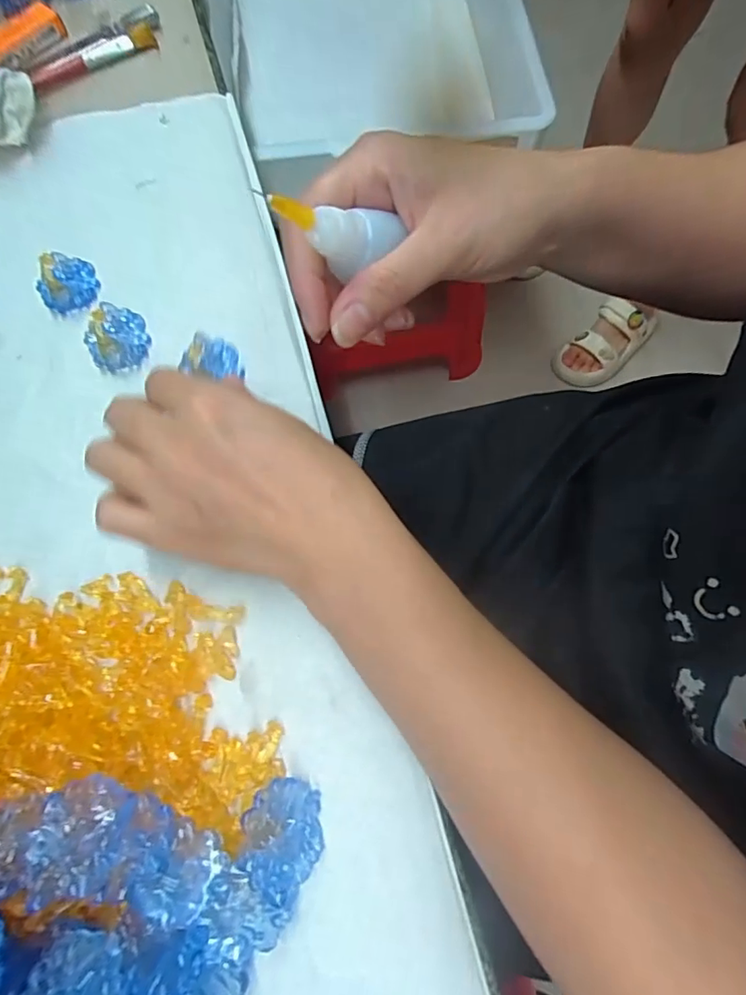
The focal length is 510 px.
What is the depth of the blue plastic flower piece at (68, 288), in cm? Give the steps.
Endpoints: (62, 254), (62, 317)
Actual size ≈ 3.4 cm
Size in pixels = 317 − 254 = 63 px
Distance from the camera = focal length × actual size / size in pixels = 510 × 3.4 / 63 = 27.5 cm
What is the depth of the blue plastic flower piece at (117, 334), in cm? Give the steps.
Endpoints: (112, 304), (113, 375)
Actual size ≈ 3.7 cm
Size in pixels = √((113 − 112)² + (375 − 304)²) = 71 px
Distance from the camera = focal length × actual size / size in pixels = 510 × 3.7 / 71 = 26.6 cm
